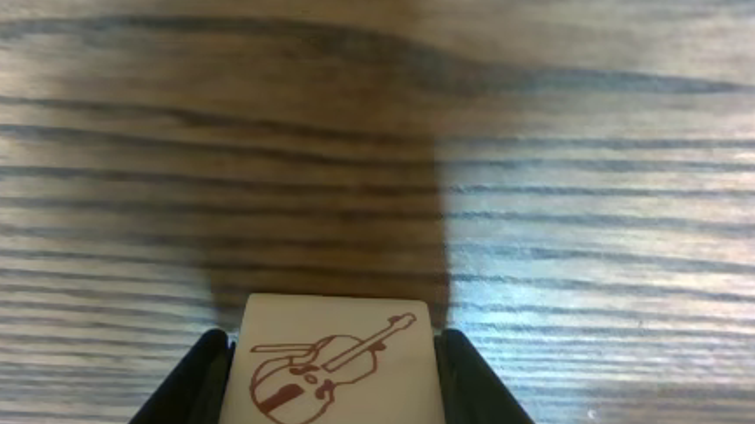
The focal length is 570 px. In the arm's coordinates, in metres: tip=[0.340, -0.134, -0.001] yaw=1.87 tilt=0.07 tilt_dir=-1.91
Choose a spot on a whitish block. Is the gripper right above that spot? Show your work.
Whitish block: at (332, 407)
Where the gripper would land: (318, 362)
Offset right in the picture ≈ 0.003 m
Offset up in the picture ≈ 0.005 m, ignoring height (the point only appears below the landing spot because of the viewpoint)
Picture right, in the arm's axes = (cos(yaw), sin(yaw)) = (cos(1.87), sin(1.87)) = (-0.295, 0.956)
Picture up, in the arm's axes = (-sin(yaw), cos(yaw)) = (-0.956, -0.295)
Move = offset right * picture right + offset up * picture up = 0.003 * (-0.295, 0.956) + 0.005 * (-0.956, -0.295) = (-0.006, 0.001) m
Target = tip + move = (0.340, -0.134) + (-0.006, 0.001) = (0.334, -0.133) m
Length of the move = sqrt((-0.006)^2 + 0.001^2) = 0.006 m
Lined up (within 0.02 m)? 0.006 < 0.02, so yes
